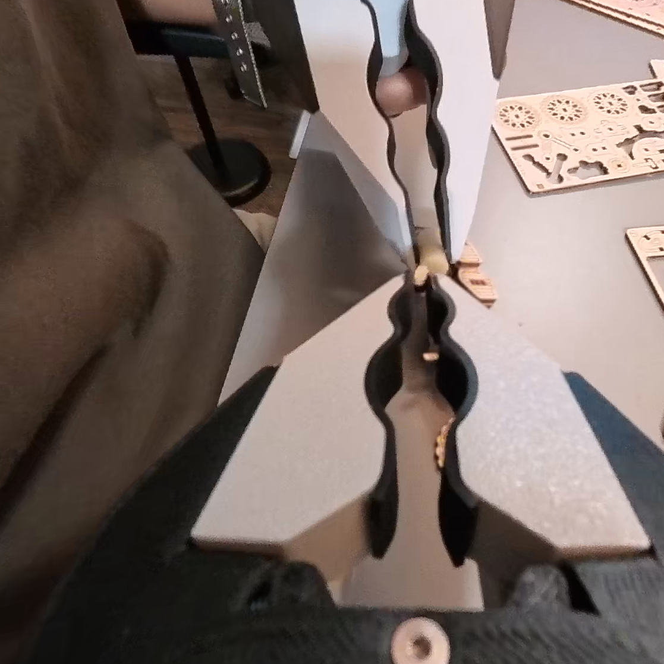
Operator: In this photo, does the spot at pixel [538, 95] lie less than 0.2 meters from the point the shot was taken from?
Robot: no
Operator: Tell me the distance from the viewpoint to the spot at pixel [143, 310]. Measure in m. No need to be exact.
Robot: about 0.24 meters
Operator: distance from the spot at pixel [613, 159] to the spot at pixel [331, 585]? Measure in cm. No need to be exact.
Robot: about 31 centimeters
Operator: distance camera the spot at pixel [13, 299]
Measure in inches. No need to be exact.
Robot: about 7 inches
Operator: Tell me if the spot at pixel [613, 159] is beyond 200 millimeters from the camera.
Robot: yes
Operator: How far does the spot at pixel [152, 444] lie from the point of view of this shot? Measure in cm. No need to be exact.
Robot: about 21 centimeters
